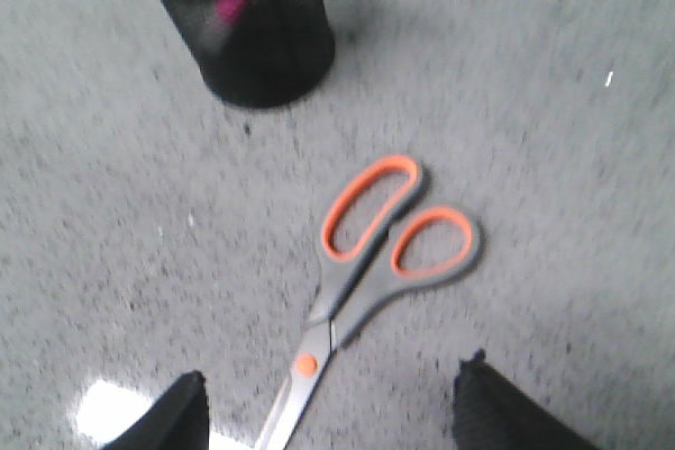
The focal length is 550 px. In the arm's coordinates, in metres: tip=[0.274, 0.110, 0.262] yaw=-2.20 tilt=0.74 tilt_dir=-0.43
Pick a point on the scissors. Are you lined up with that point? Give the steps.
Scissors: pixel (362, 276)
Going straight down, the gripper lands at: (395, 437)
Offset right in the picture ≈ -0.010 m
Offset up in the picture ≈ 0.075 m
Picture right, in the arm's axes = (cos(yaw), sin(yaw)) = (cos(-2.20), sin(-2.20)) = (-0.589, -0.808)
Picture up, in the arm's axes = (-sin(yaw), cos(yaw)) = (0.808, -0.589)
Move = offset right · picture right + offset up · picture up = -0.010 · (-0.589, -0.808) + 0.075 · (0.808, -0.589) = (0.066, -0.036) m
Goal = tip + move = (0.274, 0.110) + (0.066, -0.036) = (0.340, 0.074) m
Length of the move = √(0.066² + (-0.036)²) = 0.075 m
Lined up (within 0.02 m)? 0.075 ≥ 0.02, so no
